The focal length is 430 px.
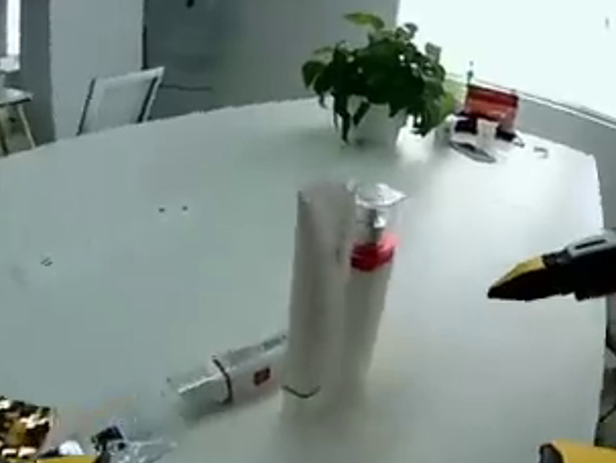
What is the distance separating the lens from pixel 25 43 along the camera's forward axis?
233.4cm

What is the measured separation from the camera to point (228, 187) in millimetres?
734

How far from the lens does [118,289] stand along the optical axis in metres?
0.436

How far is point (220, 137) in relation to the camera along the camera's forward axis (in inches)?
41.78

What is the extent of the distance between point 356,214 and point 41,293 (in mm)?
364

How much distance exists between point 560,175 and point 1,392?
1.369 m

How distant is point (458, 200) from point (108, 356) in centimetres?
67.7

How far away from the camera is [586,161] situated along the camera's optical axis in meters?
1.458

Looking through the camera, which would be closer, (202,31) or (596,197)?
(596,197)

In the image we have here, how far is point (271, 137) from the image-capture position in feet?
3.583

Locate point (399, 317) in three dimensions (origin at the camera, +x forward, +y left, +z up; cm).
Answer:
(44.0, -9.7, -9.0)

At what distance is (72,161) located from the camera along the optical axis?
82.7 centimetres

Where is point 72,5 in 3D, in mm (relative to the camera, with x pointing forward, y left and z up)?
(2166, 1494, 1477)

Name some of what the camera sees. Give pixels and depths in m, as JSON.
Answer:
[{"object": "red collar", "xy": [371, 258], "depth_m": 0.286}, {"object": "small bottle", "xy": [226, 376], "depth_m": 0.307}, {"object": "potted plant", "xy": [383, 78], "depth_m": 0.951}, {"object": "white tube", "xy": [310, 291], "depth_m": 0.250}, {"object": "white table", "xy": [51, 281], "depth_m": 0.433}]

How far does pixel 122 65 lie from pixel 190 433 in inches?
119.50

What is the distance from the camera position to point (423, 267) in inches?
21.50

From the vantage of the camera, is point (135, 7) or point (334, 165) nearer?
point (334, 165)

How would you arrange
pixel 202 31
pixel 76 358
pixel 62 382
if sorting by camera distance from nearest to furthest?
pixel 62 382 → pixel 76 358 → pixel 202 31
